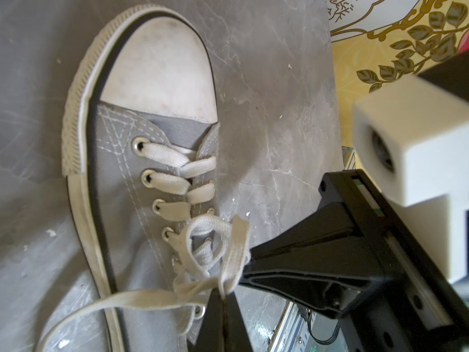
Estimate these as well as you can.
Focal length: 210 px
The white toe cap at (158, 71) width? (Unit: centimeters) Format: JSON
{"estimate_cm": 5.3}
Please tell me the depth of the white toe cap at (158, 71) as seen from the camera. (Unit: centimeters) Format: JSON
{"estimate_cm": 10.2}
